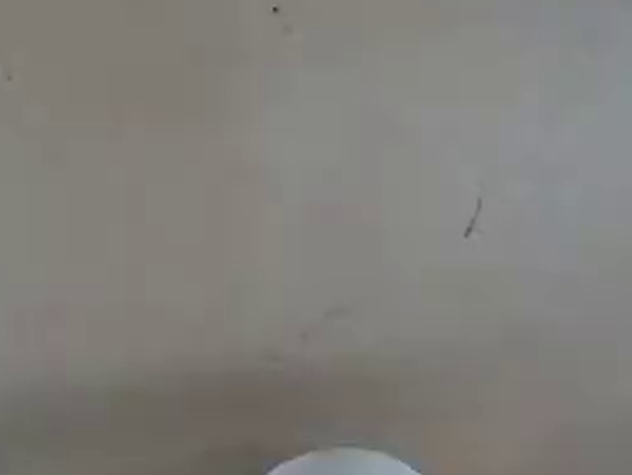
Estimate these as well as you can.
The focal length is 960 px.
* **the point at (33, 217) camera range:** 33 centimeters.
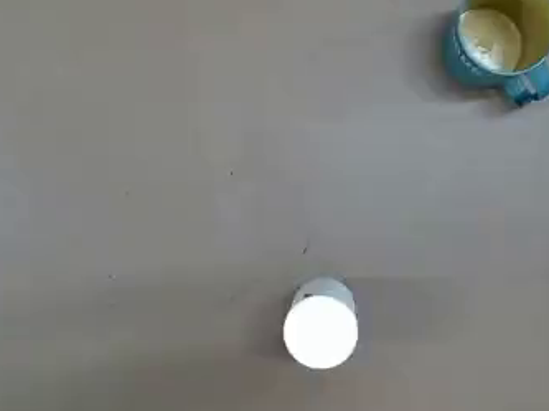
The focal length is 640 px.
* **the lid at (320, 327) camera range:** 49 centimeters.
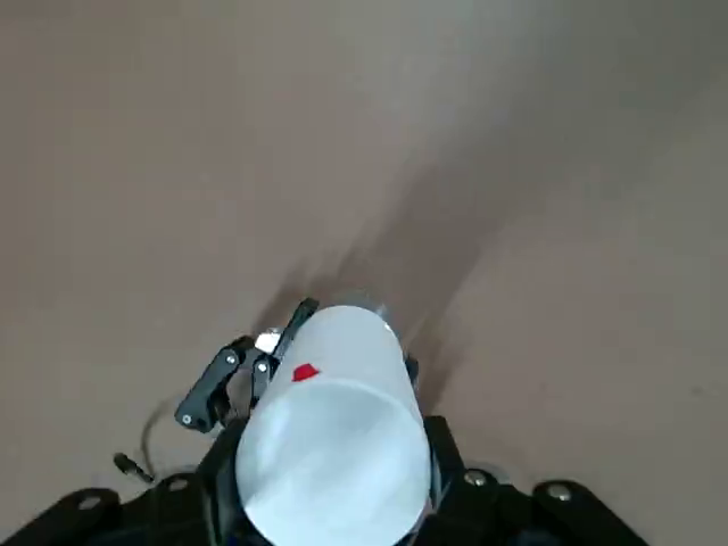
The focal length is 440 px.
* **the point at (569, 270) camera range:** 29 centimeters.
